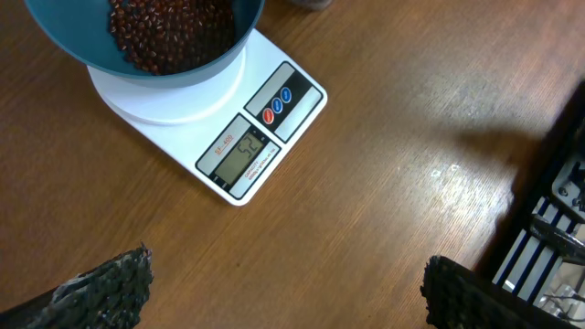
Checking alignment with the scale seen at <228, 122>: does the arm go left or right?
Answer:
Left
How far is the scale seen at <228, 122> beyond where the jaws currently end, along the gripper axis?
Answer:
About 20.7 centimeters
